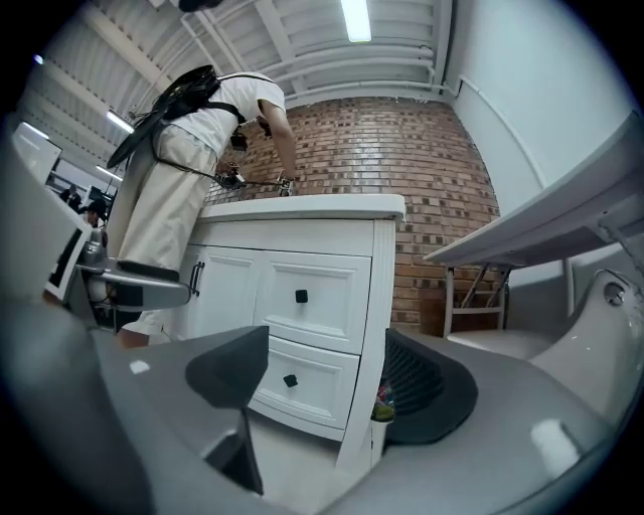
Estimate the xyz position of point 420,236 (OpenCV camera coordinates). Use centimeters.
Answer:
(53.0, -9.7, 74.7)

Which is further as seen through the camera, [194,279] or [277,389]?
[194,279]

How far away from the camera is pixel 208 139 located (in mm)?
396

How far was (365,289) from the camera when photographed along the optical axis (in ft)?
1.06

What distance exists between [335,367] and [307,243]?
305mm

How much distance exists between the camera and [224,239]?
47.6 centimetres

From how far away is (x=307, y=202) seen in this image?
37.1 centimetres

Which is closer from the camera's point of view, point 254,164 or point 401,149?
point 401,149

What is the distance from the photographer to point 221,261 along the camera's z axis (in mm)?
460

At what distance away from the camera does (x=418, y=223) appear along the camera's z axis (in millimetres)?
763

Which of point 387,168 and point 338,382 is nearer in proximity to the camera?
point 338,382

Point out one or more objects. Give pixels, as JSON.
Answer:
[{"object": "small white container", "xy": [381, 421]}]

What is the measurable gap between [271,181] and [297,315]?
45.30 inches

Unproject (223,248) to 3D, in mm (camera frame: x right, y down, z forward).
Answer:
(-341, -20, 468)

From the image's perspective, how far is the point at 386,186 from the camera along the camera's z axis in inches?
33.88

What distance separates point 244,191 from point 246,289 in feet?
3.84

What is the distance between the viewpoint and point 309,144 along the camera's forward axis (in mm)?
1138

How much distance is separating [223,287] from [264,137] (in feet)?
5.73
